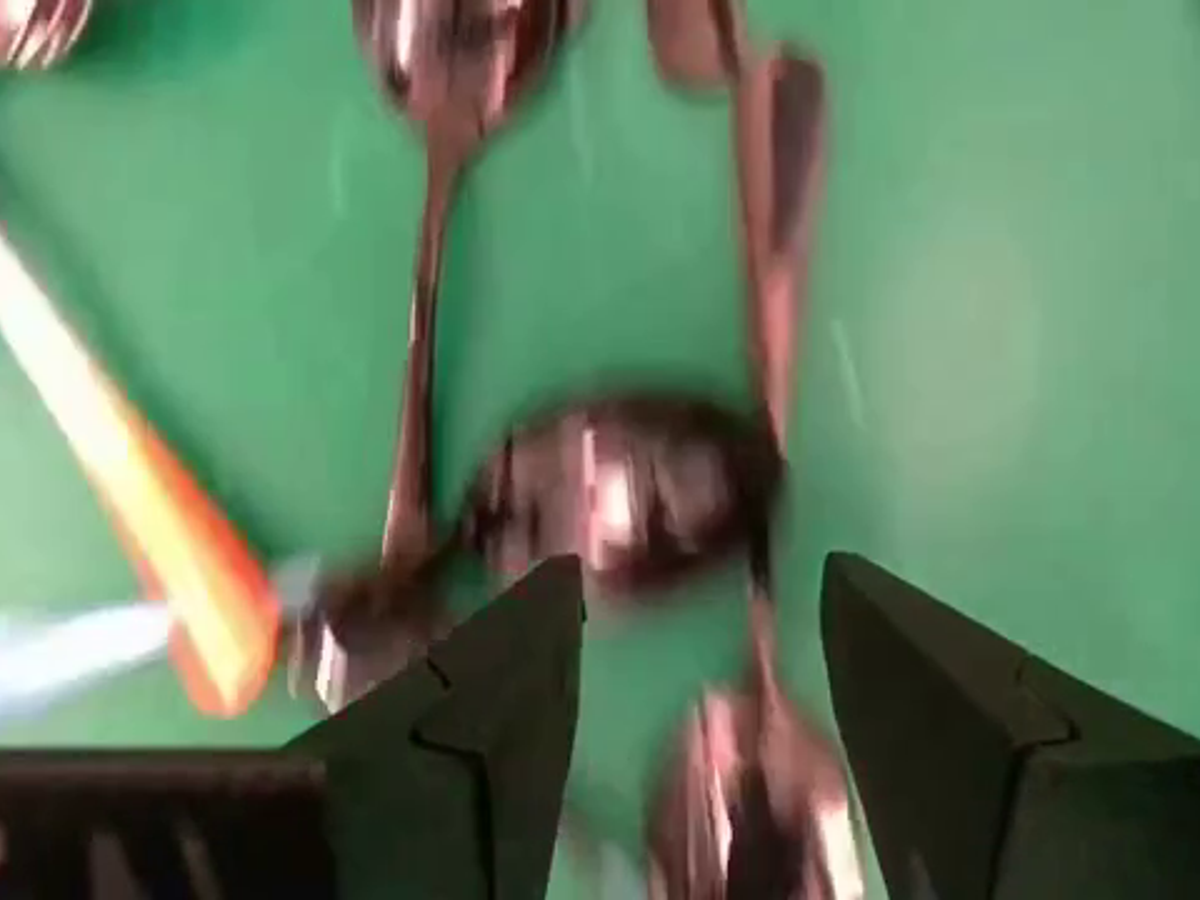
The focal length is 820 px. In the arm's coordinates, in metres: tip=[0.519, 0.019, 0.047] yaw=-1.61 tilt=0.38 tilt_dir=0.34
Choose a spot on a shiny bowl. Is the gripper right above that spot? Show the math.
Shiny bowl: at (621, 488)
Going straight down, the gripper lands at: (706, 557)
Error right in the picture ≈ -0.014 m
Error up in the picture ≈ 0.012 m
Picture right, in the arm's axes = (cos(yaw), sin(yaw)) = (cos(-1.61), sin(-1.61)) = (-0.039, -0.999)
Picture up, in the arm's axes = (-sin(yaw), cos(yaw)) = (0.999, -0.039)
Move = error right × picture right + error up × picture up = -0.014 × (-0.039, -0.999) + 0.012 × (0.999, -0.039) = (0.013, 0.014) m
New position = tip + move = (0.519, 0.019) + (0.013, 0.014) = (0.532, 0.033) m
Distance to move = √(0.013² + 0.014²) = 0.019 m
Lined up (within 0.02 m)? 0.019 < 0.02, so yes
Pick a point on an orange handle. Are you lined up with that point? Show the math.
Orange handle: at (121, 476)
Going straight down, the gripper lands at: (706, 557)
Error right in the picture ≈ -0.118 m
Error up in the picture ≈ 0.013 m
Picture right, in the arm's axes = (cos(yaw), sin(yaw)) = (cos(-1.61), sin(-1.61)) = (-0.039, -0.999)
Picture up, in the arm's axes = (-sin(yaw), cos(yaw)) = (0.999, -0.039)
Move = error right × picture right + error up × picture up = -0.118 × (-0.039, -0.999) + 0.013 × (0.999, -0.039) = (0.018, 0.117) m
New position = tip + move = (0.519, 0.019) + (0.018, 0.117) = (0.537, 0.136) m
Distance to move = √(0.018² + 0.117²) = 0.118 m
Lined up (within 0.02 m)? 0.118 ≥ 0.02, so no
